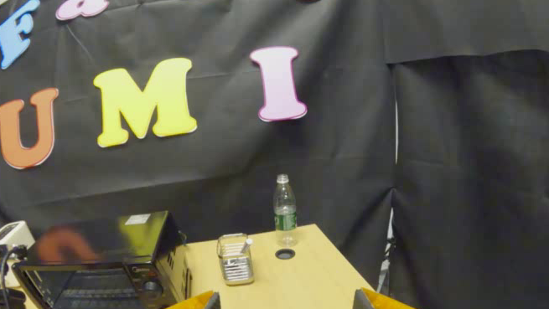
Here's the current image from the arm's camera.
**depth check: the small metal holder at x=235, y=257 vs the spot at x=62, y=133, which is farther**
Probably the spot at x=62, y=133.

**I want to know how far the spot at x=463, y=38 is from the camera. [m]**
Around 0.633 m.

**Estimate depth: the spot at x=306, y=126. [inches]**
Approximately 37.9 in.

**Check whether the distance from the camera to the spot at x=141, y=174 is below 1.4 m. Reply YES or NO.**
YES.

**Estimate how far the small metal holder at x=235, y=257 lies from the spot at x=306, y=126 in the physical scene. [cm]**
Approximately 59.1 cm.

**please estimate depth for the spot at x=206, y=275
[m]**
0.578 m.

